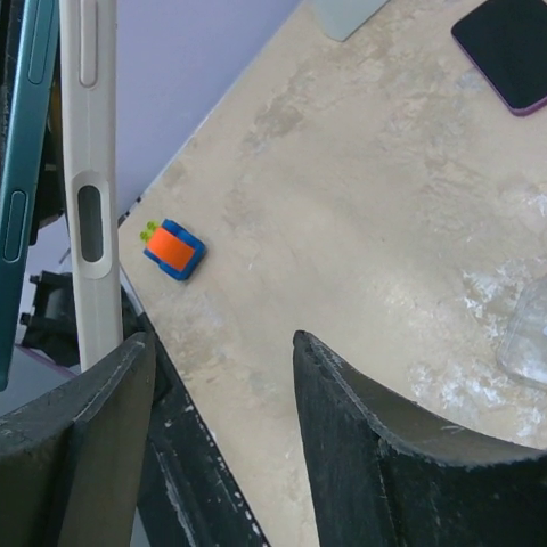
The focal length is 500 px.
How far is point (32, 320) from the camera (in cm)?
50.0
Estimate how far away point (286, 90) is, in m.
0.646
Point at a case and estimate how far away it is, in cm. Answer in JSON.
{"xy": [88, 171], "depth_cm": 11.6}
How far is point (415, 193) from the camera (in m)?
0.454
